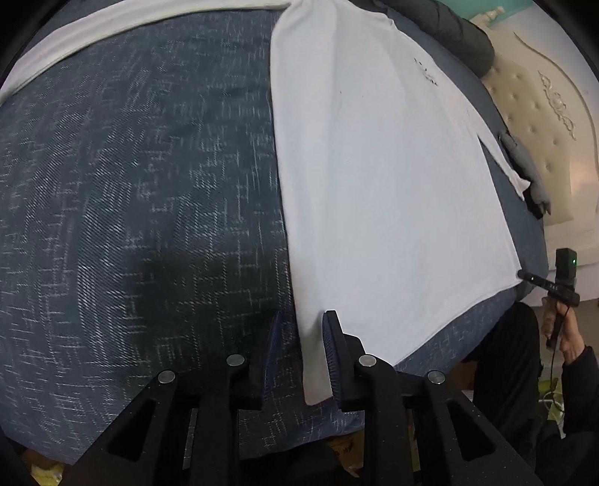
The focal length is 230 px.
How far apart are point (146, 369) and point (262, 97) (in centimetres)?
16.8

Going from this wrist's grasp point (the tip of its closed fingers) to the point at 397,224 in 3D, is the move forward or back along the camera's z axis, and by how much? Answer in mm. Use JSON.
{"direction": "forward", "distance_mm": 26}

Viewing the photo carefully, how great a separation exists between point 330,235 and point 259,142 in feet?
0.221

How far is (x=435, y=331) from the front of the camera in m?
0.162

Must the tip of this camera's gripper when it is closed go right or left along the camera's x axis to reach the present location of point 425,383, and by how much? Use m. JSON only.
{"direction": "right", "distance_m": 0.042}

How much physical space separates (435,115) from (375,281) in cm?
27.8

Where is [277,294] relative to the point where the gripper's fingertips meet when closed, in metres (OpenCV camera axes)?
(-0.010, -0.016, -0.019)

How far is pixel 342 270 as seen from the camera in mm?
130

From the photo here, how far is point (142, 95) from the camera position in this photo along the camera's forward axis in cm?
9.0

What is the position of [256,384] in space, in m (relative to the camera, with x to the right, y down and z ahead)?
(-0.013, 0.040, 0.064)

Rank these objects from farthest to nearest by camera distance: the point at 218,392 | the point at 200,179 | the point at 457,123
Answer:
the point at 457,123, the point at 200,179, the point at 218,392

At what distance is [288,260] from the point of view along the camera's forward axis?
11.7 centimetres

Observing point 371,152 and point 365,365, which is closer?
point 365,365

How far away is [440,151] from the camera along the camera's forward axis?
0.716 feet

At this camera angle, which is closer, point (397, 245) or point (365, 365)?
point (365, 365)

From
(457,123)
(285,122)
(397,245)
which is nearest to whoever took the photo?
(285,122)

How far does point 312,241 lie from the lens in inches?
4.89

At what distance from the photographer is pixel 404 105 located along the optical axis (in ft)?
0.669

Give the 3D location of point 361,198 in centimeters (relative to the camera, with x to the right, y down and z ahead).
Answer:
(4.1, -3.8, 14.6)

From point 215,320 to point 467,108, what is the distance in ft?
2.150

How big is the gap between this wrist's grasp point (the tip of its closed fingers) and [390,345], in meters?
0.066

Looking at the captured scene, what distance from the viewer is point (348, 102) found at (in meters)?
0.160

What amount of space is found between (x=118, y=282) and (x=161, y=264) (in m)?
0.023

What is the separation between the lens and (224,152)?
0.361ft

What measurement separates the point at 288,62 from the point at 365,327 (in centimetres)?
20.6

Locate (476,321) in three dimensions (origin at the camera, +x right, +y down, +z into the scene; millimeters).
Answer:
(204, 74, 202)
